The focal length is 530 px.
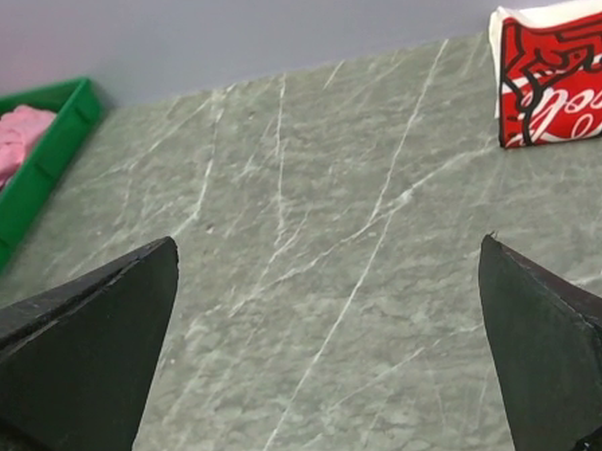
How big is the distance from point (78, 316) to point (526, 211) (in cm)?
45.1

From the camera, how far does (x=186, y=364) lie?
0.53 m

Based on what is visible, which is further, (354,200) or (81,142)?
(81,142)

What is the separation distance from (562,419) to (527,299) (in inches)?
0.96

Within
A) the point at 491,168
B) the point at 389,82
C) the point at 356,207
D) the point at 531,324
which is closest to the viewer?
the point at 531,324

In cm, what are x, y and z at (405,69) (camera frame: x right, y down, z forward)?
(13.7, -20.6, 67.4)

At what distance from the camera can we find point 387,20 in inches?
27.02

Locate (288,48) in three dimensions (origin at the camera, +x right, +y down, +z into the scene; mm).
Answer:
(-18, -258, 757)

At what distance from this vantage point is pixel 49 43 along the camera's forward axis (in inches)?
33.47

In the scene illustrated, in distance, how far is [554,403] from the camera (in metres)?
0.09

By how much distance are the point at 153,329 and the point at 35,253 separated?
68.1 centimetres

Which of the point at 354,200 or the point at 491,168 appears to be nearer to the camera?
the point at 491,168

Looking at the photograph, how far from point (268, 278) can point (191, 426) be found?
152mm

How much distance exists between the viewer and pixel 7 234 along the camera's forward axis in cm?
74.7

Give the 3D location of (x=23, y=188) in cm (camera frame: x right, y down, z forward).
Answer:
(-38.9, -5.3, 77.0)

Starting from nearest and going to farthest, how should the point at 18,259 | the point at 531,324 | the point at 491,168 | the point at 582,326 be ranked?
1. the point at 582,326
2. the point at 531,324
3. the point at 491,168
4. the point at 18,259

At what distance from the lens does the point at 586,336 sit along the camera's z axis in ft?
0.26

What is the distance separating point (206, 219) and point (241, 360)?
0.20 metres

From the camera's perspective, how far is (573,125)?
0.49 metres

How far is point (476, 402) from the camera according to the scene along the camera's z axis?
396mm

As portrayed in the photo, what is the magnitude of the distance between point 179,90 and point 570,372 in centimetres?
85.4

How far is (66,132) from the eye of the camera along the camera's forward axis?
0.84 meters

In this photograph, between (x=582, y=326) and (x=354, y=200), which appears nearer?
(x=582, y=326)
